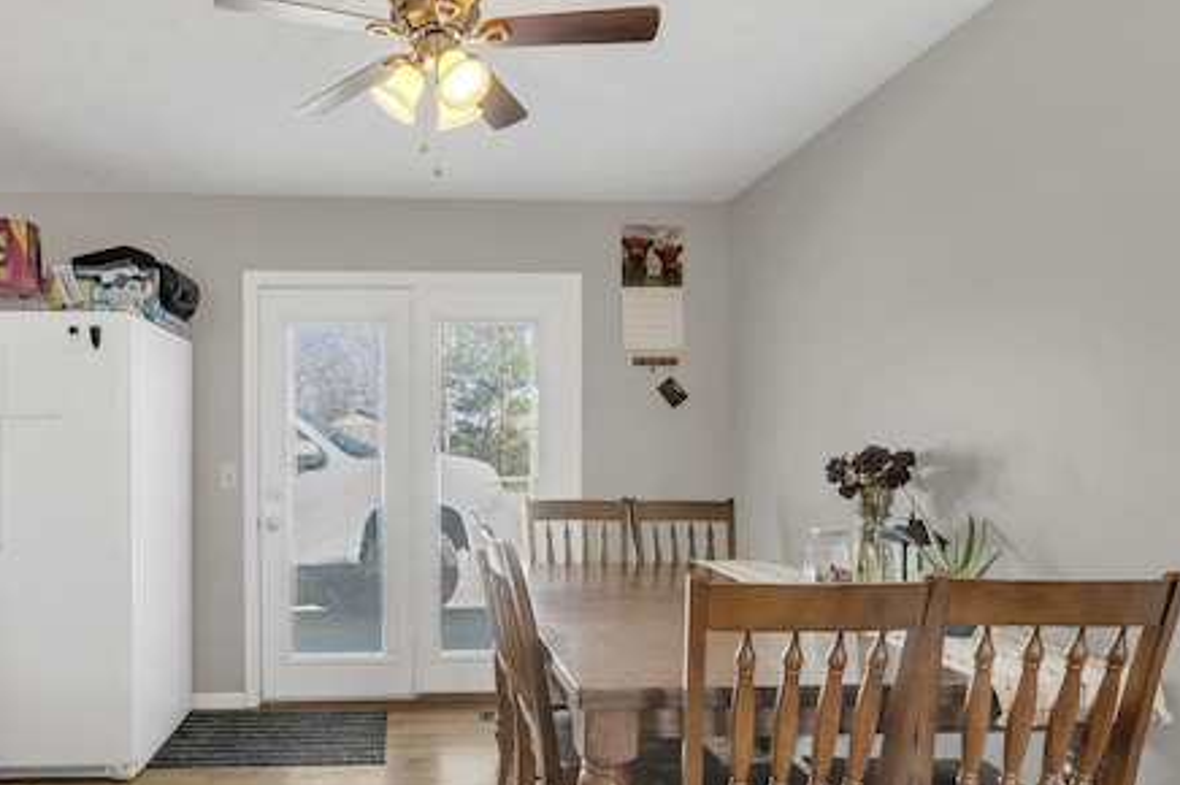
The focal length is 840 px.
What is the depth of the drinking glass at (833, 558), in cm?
218.4
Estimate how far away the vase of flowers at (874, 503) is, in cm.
225.2
